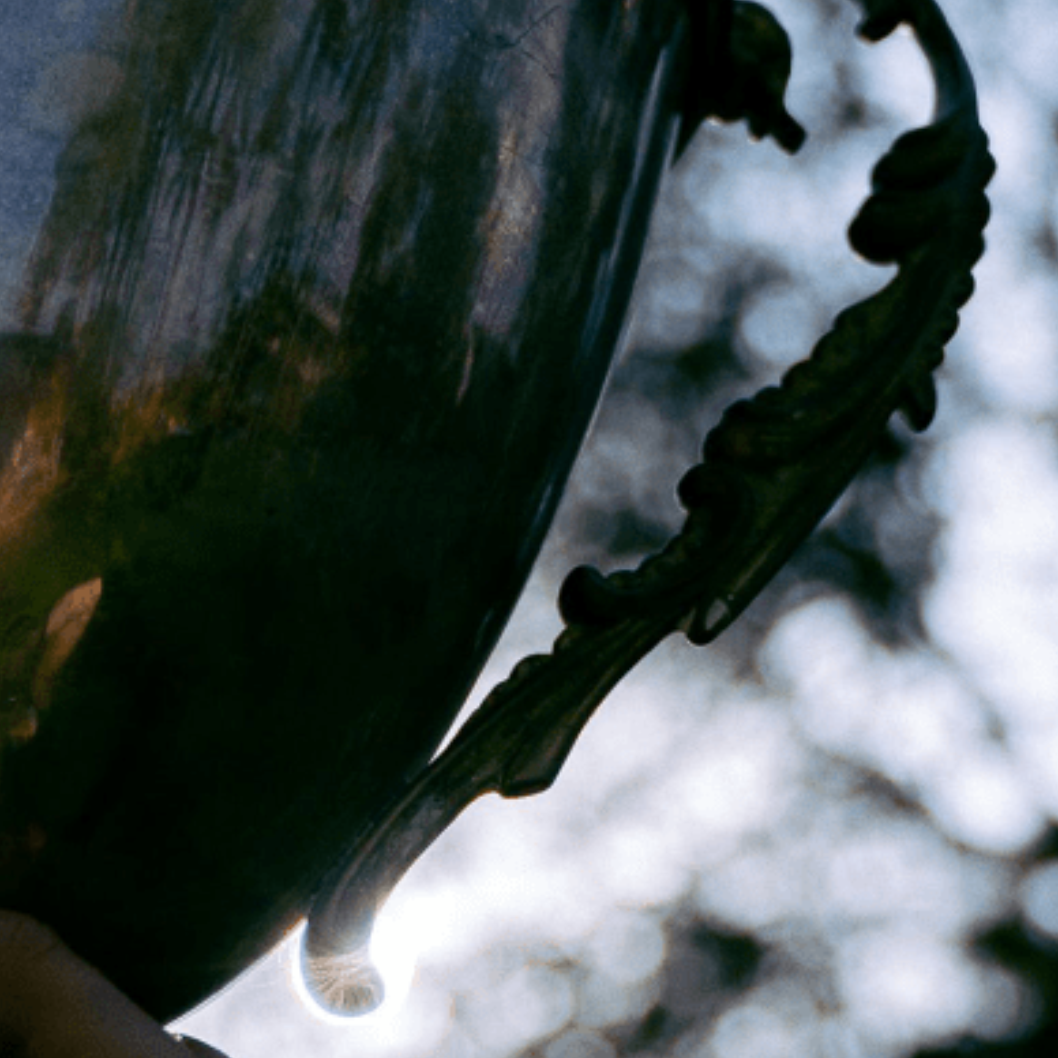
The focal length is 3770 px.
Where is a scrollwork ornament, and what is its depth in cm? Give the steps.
Position in the image: (748, 443)
Endpoints: (353, 1013), (955, 42)
Apparent size = √((955 - 353)² + (1013 - 42)²) = 1142 px
Physical size ≈ 17.5 cm
Depth = focal length × physical size / apparent size = 3770 × 17.5 / 1142 = 57.8 cm
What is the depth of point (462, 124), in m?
0.55
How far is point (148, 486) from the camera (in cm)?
51.9
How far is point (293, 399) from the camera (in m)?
0.53
